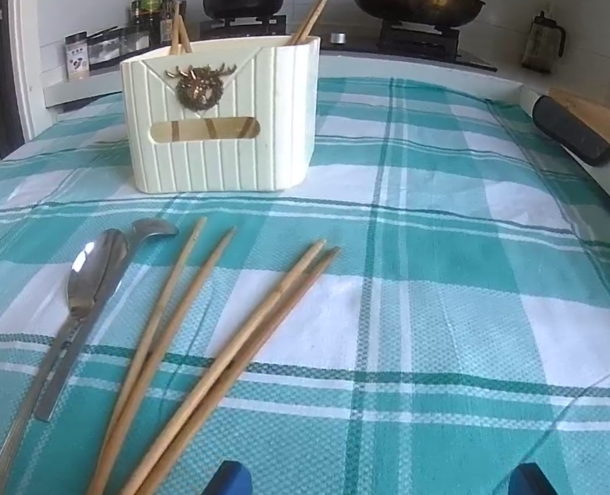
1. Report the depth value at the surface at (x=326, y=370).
About 196 millimeters
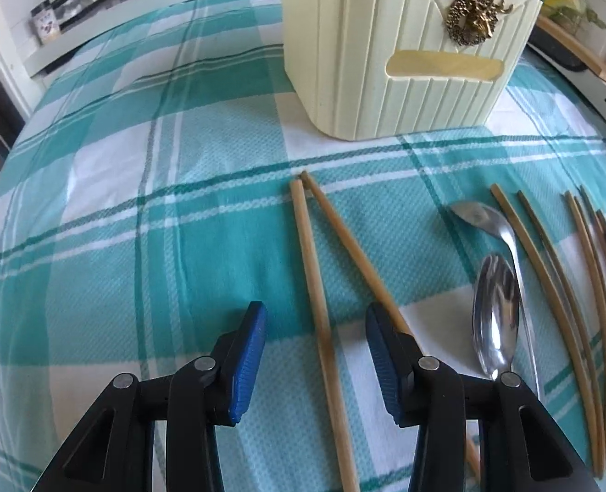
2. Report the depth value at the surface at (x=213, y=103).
About 192 millimeters
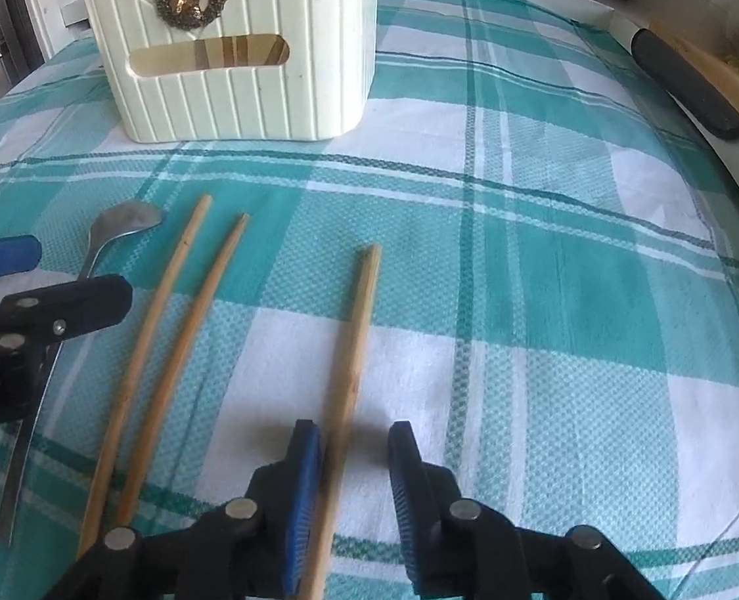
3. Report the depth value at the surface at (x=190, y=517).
About 105 millimeters
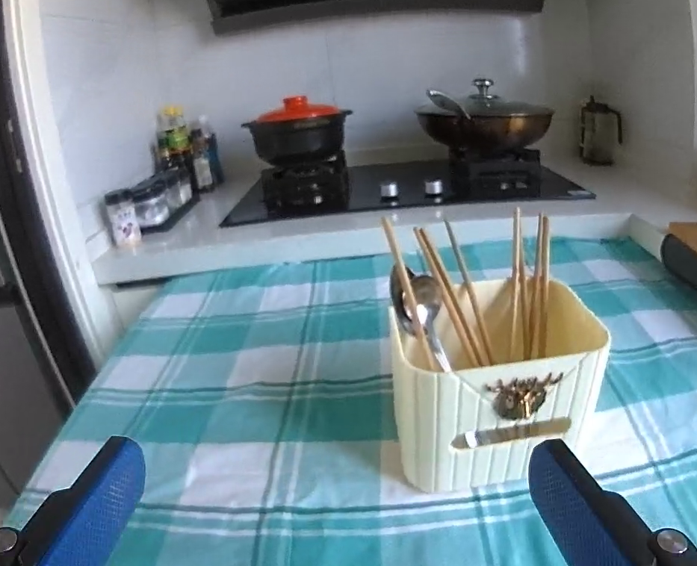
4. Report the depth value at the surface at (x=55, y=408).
About 866 millimeters
